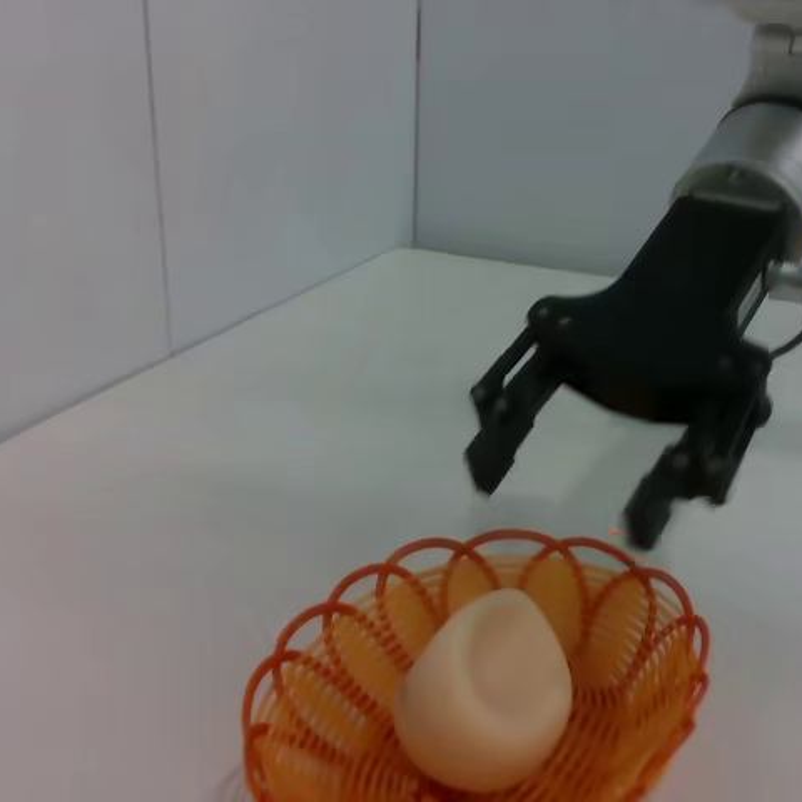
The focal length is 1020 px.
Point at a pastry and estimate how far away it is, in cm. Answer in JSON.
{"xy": [482, 694], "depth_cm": 31.9}
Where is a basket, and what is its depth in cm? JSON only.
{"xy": [293, 669], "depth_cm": 33.6}
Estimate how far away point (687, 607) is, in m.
0.373
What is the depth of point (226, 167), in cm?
71.9
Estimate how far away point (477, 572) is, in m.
0.405
